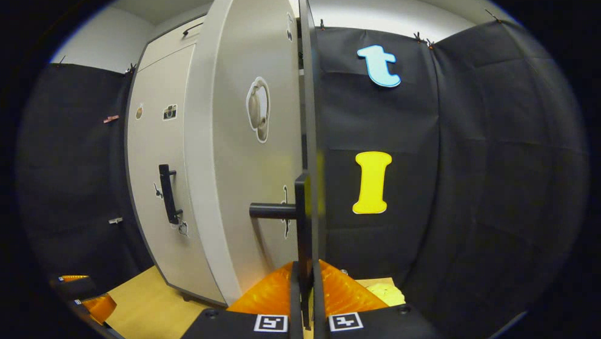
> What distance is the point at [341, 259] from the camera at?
Somewhere near 27.5 in.
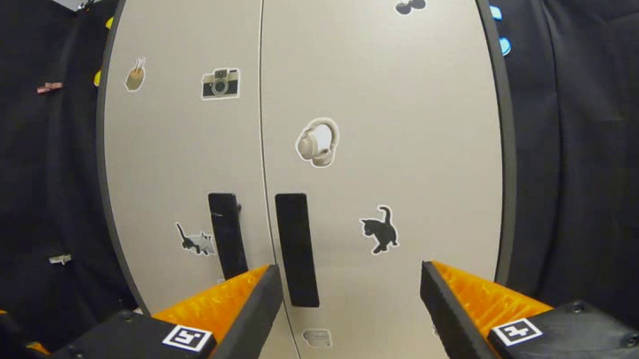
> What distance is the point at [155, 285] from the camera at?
Somewhere near 13.8 in.
